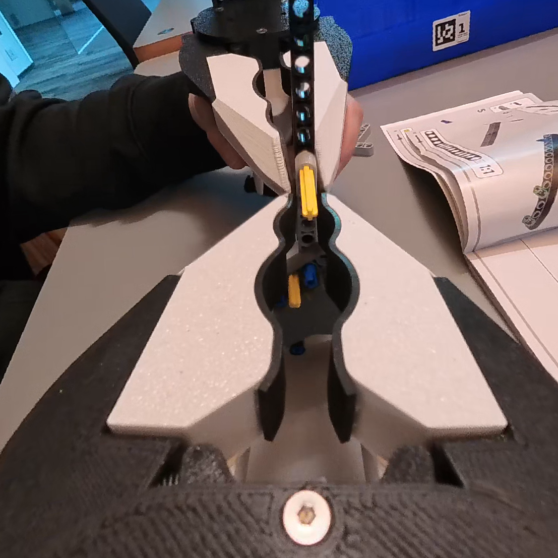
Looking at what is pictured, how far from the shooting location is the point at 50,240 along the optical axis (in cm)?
82.1

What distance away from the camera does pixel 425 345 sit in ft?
0.254

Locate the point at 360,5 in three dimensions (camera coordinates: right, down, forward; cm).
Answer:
(7.8, -26.0, 35.2)

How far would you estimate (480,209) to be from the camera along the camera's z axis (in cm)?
19.9

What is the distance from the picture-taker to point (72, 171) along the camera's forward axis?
343 mm

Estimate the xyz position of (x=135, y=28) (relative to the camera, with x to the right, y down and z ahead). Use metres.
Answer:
(-0.420, -0.749, 1.156)

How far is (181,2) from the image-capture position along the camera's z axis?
1009 millimetres

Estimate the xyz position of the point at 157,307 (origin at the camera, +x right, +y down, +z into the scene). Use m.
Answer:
(-0.025, 0.005, 0.089)

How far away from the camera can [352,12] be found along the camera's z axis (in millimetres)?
356

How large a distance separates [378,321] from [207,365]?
0.034 m

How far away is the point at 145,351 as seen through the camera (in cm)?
8.0

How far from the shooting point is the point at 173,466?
0.214 feet

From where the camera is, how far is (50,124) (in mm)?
339
